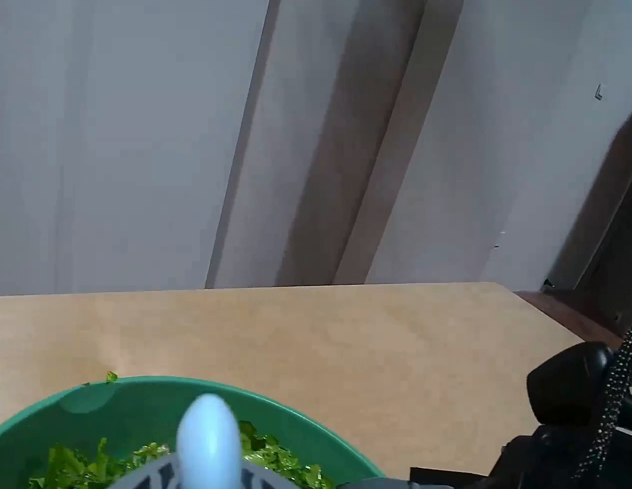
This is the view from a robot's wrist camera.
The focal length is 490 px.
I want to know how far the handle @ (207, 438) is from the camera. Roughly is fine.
10 cm
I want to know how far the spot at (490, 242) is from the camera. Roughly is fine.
271 cm
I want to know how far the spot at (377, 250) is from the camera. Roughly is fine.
221 cm
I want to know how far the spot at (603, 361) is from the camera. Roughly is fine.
20 cm
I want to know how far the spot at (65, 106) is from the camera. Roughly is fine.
137 cm
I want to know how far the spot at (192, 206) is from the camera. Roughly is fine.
159 cm
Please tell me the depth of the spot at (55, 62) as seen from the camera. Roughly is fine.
131 cm
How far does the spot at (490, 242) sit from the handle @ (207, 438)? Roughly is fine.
278 cm
